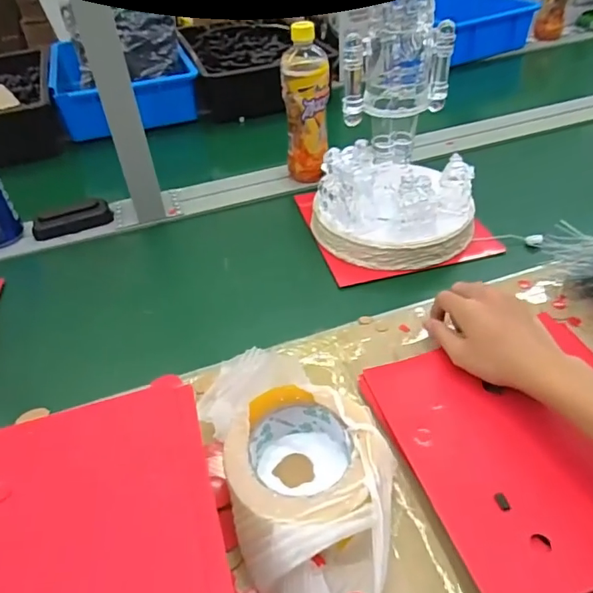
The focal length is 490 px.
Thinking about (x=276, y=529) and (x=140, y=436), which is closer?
(x=276, y=529)

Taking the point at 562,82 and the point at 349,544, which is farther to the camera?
the point at 562,82

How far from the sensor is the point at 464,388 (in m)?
0.45

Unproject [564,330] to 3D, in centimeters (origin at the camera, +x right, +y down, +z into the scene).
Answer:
(26.9, 3.4, 49.5)

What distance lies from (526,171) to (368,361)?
1051mm

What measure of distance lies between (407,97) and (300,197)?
238 millimetres

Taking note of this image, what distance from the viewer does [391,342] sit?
1.682 ft

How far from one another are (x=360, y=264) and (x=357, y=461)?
0.30 meters

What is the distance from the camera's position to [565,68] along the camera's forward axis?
143.8cm

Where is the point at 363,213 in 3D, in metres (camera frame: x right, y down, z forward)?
(0.083, -0.104, 0.613)

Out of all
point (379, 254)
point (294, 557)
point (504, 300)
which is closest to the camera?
point (294, 557)

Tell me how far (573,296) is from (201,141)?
78.5cm

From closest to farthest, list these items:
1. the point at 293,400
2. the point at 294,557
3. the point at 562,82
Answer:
the point at 294,557, the point at 293,400, the point at 562,82

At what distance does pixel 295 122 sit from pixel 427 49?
0.726 ft

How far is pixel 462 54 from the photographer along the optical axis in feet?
3.68

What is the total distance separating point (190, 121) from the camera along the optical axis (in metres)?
1.01

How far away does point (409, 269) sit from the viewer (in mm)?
604

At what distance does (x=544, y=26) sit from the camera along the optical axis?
125.6 centimetres

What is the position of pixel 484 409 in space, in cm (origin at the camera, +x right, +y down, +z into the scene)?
(16.7, 10.0, 43.7)

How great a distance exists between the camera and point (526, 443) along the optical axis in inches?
16.01

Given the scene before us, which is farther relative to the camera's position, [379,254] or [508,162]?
[508,162]

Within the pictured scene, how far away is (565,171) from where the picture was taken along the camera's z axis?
1.26 meters

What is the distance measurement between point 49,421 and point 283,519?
19.0cm
